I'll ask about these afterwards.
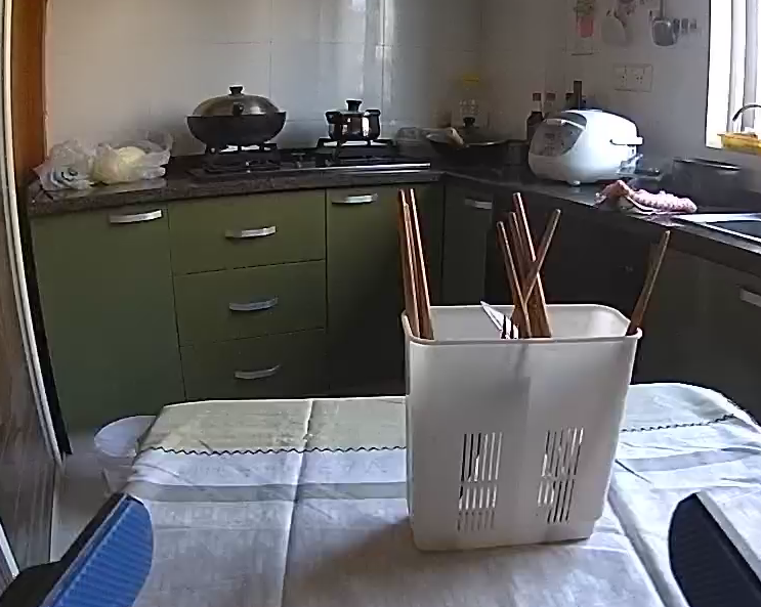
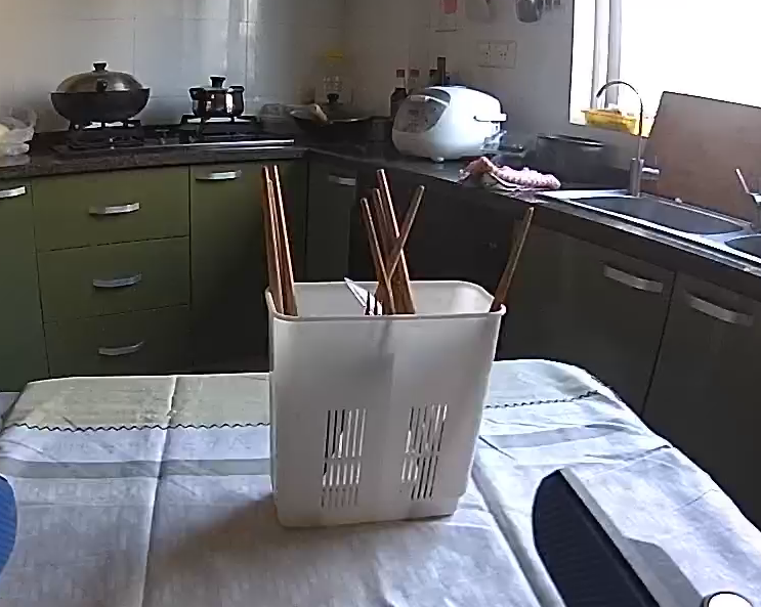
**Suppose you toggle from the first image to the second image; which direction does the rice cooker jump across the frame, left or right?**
left

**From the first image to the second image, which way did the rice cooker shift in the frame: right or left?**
left

